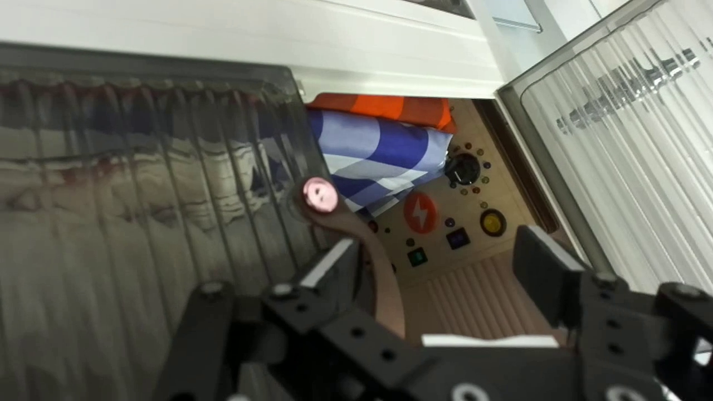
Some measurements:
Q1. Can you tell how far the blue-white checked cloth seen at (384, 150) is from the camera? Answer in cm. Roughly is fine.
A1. It's about 28 centimeters away.

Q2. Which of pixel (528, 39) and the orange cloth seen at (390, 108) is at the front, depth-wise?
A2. Closer: the orange cloth seen at (390, 108)

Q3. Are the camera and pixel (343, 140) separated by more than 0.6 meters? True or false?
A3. False

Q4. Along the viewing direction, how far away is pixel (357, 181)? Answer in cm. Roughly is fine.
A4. It's roughly 33 centimeters from the lens.

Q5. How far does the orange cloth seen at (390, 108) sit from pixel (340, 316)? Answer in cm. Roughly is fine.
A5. My estimate is 21 centimeters.

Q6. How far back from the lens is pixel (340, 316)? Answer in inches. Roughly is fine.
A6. 4 inches, roughly.

